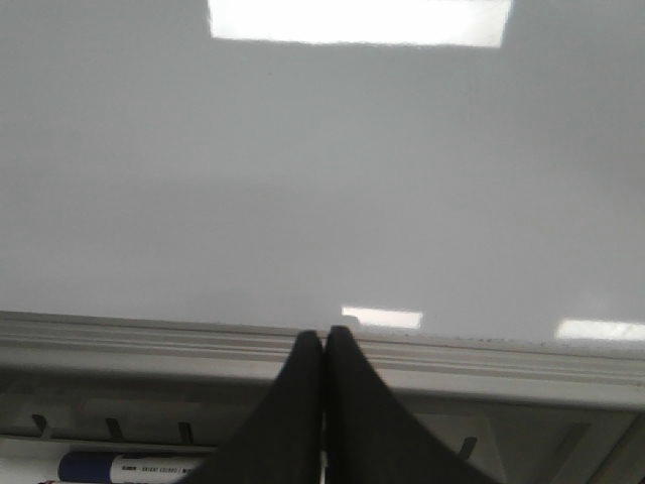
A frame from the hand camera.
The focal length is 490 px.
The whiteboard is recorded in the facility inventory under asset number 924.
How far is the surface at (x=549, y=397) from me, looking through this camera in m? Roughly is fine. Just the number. 0.18
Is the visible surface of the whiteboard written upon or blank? The visible surface of the whiteboard is blank.
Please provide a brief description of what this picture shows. The picture shows a glossy whiteboard with a pale frame along its lower edge, a dark-capped marker below it at the lower left, and a black gripper in the foreground.
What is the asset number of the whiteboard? Asset number 924
